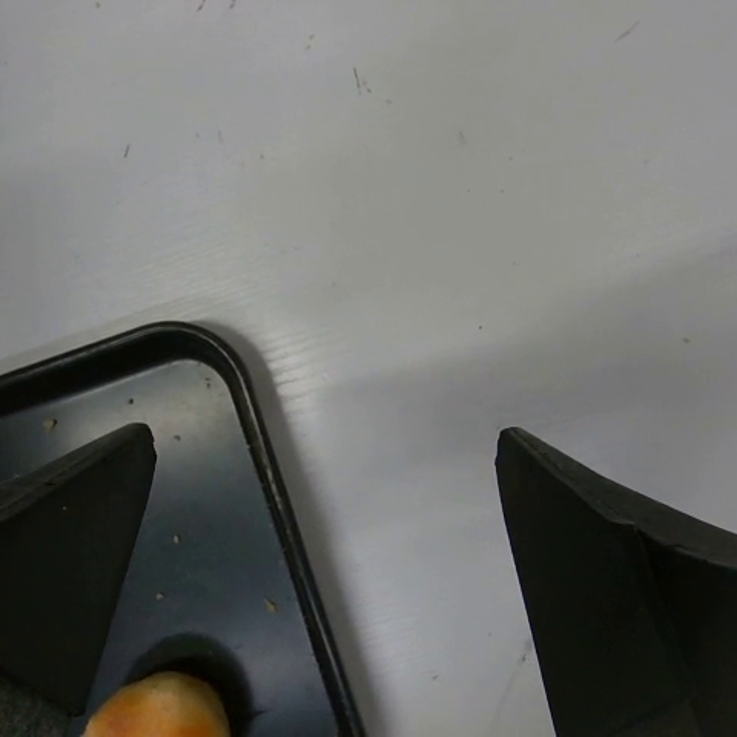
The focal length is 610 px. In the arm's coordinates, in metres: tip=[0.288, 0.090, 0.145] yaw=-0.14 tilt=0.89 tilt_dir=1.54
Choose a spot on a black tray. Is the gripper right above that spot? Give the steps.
Black tray: pixel (220, 602)
Spot straight below the gripper: (372, 410)
Error right in the image ≈ -0.072 m
Error up in the image ≈ -0.093 m
Image right, in the arm's axes = (cos(yaw), sin(yaw)) = (cos(-0.14), sin(-0.14)) = (0.990, -0.140)
Image up, in the arm's axes = (-sin(yaw), cos(yaw)) = (0.140, 0.990)
Move = error right × image right + error up × image up = -0.072 × (0.990, -0.140) + (-0.093) × (0.140, 0.990) = (-0.084, -0.082) m
New position = tip + move = (0.288, 0.090) + (-0.084, -0.082) = (0.204, 0.008) m
Distance to move = √((-0.084)² + (-0.082)²) = 0.117 m
Lined up (within 0.02 m)? 0.117 ≥ 0.02, so no
